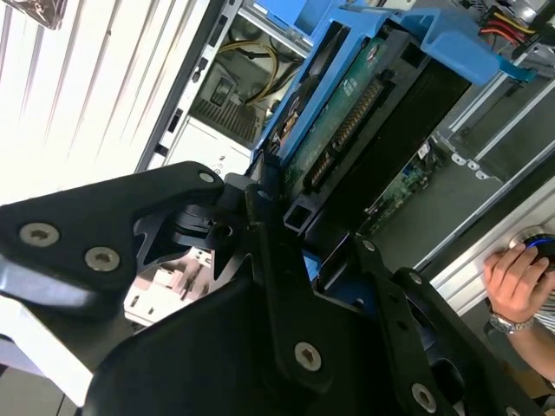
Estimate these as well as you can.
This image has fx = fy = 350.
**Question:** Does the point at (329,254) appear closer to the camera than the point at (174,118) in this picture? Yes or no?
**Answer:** Yes

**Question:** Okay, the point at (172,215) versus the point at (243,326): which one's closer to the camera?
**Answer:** The point at (243,326) is nearer.

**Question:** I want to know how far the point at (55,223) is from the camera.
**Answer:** 0.072 meters from the camera.

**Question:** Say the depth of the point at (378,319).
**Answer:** 0.089 meters or so.

